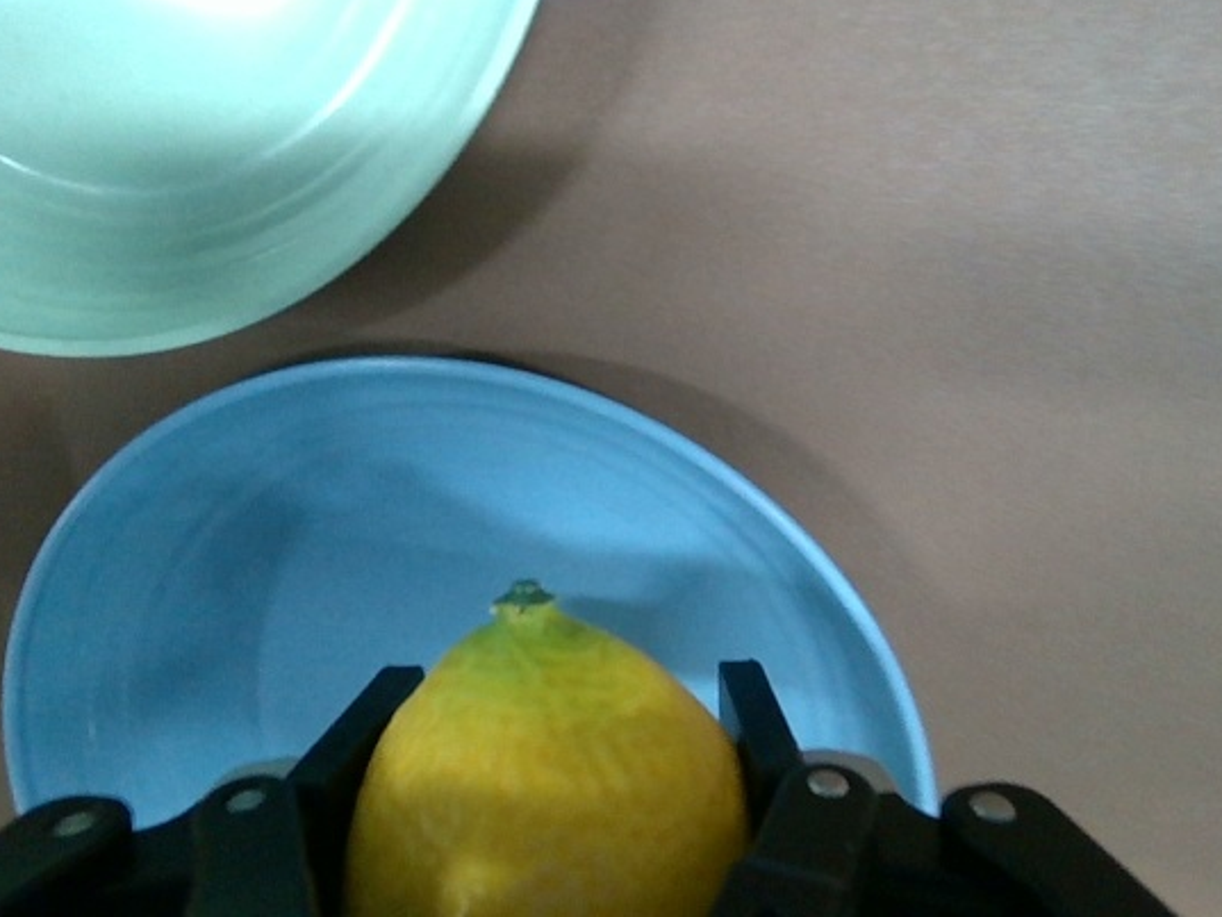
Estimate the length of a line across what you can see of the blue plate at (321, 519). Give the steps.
True size ≈ 17.0 cm
Edges: (21, 596), (842, 579)
Size in the image = sqrt((842 - 21)^2 + (596 - 579)^2) = 821 px
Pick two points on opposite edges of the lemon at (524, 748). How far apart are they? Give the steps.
True size ≈ 5.0 cm
Edges: (376, 748), (733, 748)
Size in the image = 733 - 376 = 357 px
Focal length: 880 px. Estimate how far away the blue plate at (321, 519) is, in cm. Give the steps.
Depth = focal length * true size / size in the image = 880 * 17.0 / 821 = 18.2 cm
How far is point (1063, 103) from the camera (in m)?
0.159
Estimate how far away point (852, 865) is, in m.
0.091
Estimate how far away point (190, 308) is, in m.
0.164
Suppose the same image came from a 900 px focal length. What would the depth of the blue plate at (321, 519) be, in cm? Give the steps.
Depth = focal length * true size / size in the image = 900 * 17.0 / 821 = 18.6 cm
